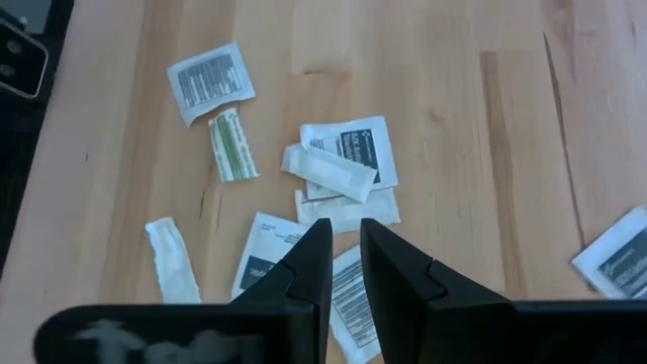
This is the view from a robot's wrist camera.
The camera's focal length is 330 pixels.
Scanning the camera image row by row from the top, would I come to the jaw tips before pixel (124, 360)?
yes
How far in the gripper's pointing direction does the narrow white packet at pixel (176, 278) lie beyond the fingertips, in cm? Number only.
7.2
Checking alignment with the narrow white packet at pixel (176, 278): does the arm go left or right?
left
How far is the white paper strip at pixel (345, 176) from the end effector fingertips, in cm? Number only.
10.1
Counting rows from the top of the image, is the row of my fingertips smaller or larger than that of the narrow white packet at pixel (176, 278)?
smaller
